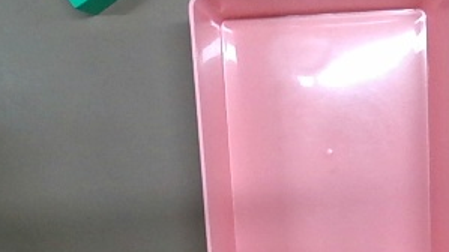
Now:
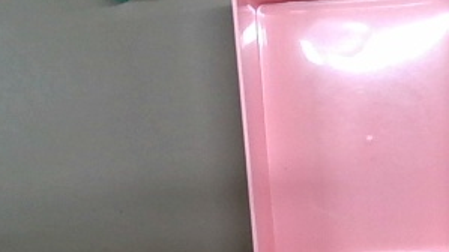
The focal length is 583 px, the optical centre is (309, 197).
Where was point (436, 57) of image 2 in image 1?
[396, 74]
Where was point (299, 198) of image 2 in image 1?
[260, 209]
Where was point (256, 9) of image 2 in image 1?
[220, 25]
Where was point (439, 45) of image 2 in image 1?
[399, 62]
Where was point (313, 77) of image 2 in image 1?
[274, 91]
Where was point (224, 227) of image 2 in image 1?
[187, 235]
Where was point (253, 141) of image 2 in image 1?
[210, 152]
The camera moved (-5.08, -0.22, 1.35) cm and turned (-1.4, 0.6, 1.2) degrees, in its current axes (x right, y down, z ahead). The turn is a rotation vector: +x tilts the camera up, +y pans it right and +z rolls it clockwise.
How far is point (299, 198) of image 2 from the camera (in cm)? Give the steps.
Match in image 1: (260, 209)
Lens distortion: small
Without the rotation = (260, 209) rotated by (1.4, -0.6, -1.2) degrees = (254, 196)
Parallax in x = 254 − 299 = -45 px
Pixels from centre = 254 − 309 = -55 px
Depth = (focal length × move right − pixels from centre × move ahead) ÷ parallax = (583 × (-5.08) − (-55) × 1.35) ÷ (-45) = (-2961.64 − (-74.25)) ÷ (-45) = -2887.39 ÷ (-45) = 64.2 cm
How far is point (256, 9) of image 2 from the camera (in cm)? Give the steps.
Match in image 1: (220, 25)
Lens distortion: small
Without the rotation = (220, 25) rotated by (1.4, -0.6, -1.2) degrees = (209, 11)
Parallax in x = 209 − 256 = -47 px
Pixels from centre = 209 − 309 = -100 px
Depth = (focal length × move right − pixels from centre × move ahead) ÷ parallax = (583 × (-5.08) − (-100) × 1.35) ÷ (-47) = (-2961.64 − (-135)) ÷ (-47) = -2826.64 ÷ (-47) = 60.1 cm
